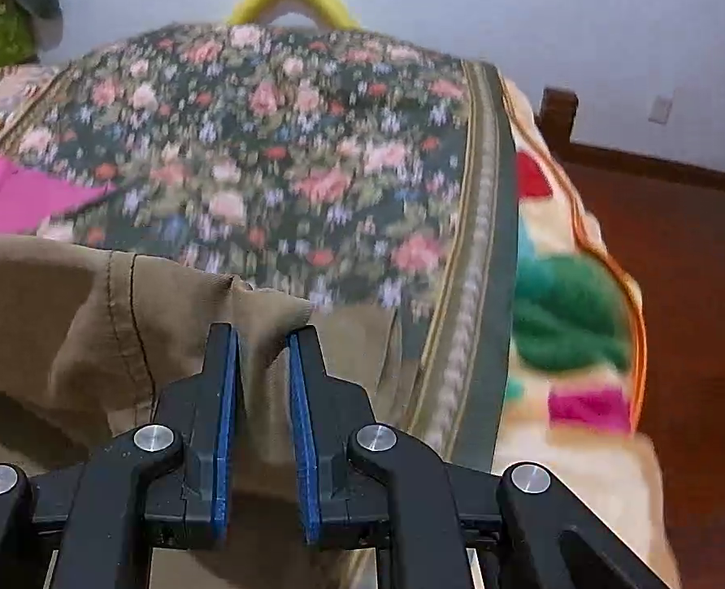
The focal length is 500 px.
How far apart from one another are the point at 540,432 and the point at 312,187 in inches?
14.51

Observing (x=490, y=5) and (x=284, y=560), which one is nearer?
(x=284, y=560)

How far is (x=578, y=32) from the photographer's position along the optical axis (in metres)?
1.31

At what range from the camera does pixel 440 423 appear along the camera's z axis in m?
0.31

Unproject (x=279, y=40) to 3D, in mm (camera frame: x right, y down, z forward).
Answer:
(-122, -403, 718)

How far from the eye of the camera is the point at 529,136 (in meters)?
0.58

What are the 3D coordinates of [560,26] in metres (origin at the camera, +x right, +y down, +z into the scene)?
(0.650, -0.774, 1.300)

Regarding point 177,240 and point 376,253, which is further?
point 376,253

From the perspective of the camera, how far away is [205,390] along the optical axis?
9.1 cm

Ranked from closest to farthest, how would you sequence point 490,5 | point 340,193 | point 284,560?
point 284,560 < point 340,193 < point 490,5

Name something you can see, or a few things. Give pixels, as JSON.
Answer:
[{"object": "pants", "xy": [11, 308]}, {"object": "wooden floor", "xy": [710, 300]}]

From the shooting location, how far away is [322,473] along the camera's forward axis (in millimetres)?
77

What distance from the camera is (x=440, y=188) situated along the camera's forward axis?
1.671 feet

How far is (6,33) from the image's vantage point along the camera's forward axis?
1.22 m

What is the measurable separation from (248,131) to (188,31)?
0.28m

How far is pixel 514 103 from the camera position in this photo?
0.65 meters

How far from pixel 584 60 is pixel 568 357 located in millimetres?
1390

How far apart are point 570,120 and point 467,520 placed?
3.110ft
